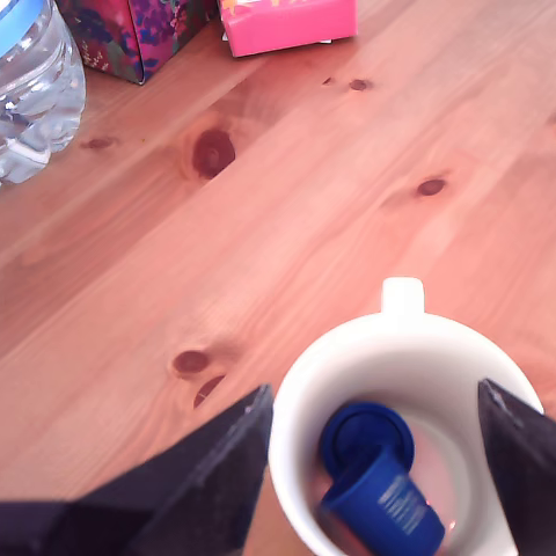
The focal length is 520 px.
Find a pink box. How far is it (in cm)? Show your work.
Position in the image: (262, 26)
Endpoints: (225, 28), (357, 28)
Apparent size = 357 - 225 = 132 px
Physical size ~ 8.9 cm
Distance from the camera = focal length * physical size / apparent size = 520 * 8.9 / 132 = 35.1 cm
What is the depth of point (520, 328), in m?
0.255
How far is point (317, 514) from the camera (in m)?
0.178
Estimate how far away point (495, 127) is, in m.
0.328
